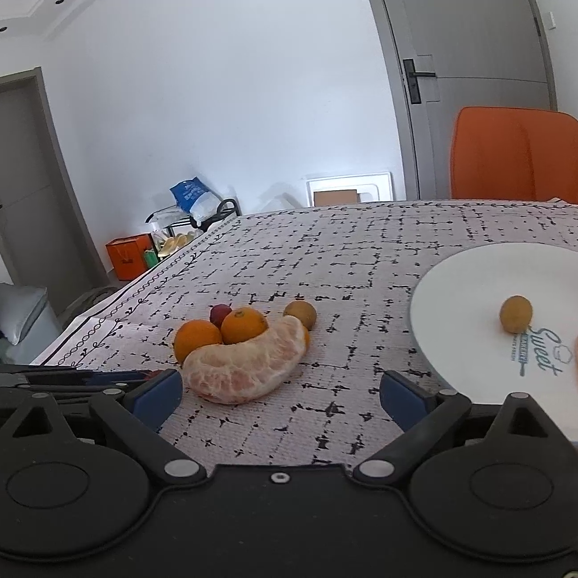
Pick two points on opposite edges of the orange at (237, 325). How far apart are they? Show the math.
Real size: about 3.5 cm
Edges: (221, 331), (264, 317)
Apparent size = sqrt((264 - 221)^2 + (331 - 317)^2) = 45 px
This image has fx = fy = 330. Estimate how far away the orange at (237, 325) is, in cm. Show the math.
Distance = focal length * real size / apparent size = 330 * 3.5 / 45 = 25.7 cm
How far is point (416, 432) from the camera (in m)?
0.068
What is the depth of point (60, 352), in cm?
32.1
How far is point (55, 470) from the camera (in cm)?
4.6
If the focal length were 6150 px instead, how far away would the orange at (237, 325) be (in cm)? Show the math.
Distance = focal length * real size / apparent size = 6150 * 3.5 / 45 = 478.3 cm
